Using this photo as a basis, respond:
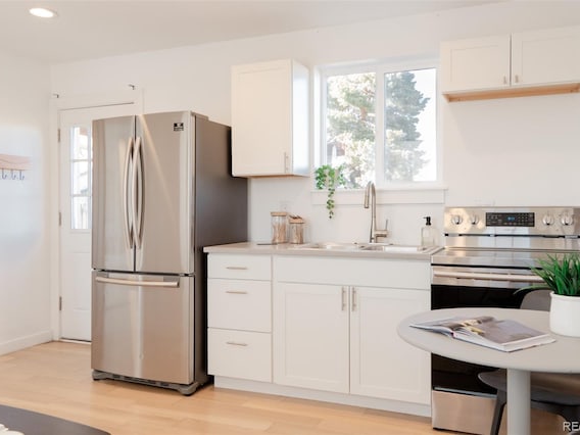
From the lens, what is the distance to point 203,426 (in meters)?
2.60

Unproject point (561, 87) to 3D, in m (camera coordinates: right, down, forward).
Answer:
(1.49, -0.71, 2.73)

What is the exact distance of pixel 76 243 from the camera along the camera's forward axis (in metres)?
4.36

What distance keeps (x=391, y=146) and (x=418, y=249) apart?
826 mm

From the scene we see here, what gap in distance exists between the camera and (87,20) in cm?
341

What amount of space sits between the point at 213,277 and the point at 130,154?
935 millimetres

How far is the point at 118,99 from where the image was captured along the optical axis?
4164mm

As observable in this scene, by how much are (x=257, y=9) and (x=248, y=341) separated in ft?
6.74

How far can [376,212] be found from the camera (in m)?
3.33

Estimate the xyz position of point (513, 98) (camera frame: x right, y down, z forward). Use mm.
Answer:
(1329, -708, 2978)

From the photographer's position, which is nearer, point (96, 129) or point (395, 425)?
point (395, 425)

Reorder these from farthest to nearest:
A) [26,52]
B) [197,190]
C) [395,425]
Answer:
[26,52] > [197,190] > [395,425]

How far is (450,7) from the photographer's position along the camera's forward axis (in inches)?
122

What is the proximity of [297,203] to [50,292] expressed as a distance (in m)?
2.41

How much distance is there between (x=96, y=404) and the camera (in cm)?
291

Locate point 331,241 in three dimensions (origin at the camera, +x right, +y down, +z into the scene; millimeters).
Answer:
(284, 164, 3459)

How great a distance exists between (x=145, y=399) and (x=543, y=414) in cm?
219

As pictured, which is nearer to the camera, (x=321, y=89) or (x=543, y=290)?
(x=543, y=290)

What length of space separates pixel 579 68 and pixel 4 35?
3.75 meters

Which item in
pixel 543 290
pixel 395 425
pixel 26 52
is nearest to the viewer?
pixel 543 290

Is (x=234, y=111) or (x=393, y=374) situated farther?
(x=234, y=111)

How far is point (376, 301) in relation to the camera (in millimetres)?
2726

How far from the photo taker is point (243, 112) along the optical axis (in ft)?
11.1
